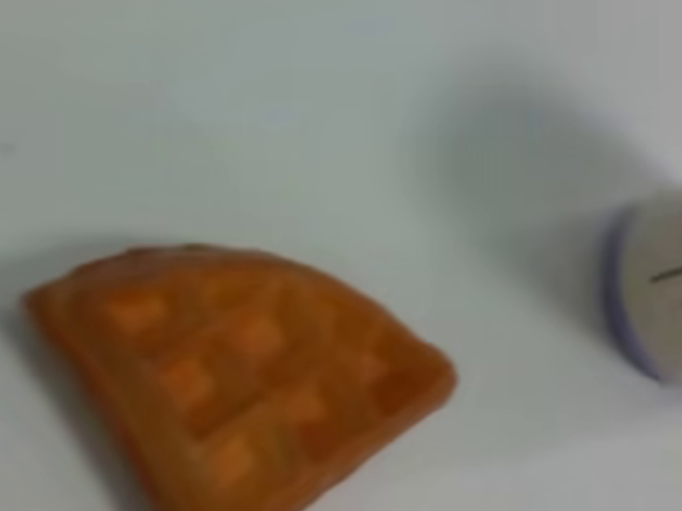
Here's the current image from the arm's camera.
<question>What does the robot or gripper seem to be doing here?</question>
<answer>It seems to be positioned over the waffle piece, perhaps to pick it up.</answer>
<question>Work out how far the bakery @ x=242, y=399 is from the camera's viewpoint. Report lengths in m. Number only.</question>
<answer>0.296</answer>
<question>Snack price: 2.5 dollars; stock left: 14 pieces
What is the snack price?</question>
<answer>2.5 dollars</answer>
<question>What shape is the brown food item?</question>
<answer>It is a wedge with a rounded outer edge, like a quarter of a circle.</answer>
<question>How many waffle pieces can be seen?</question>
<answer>Just one.</answer>
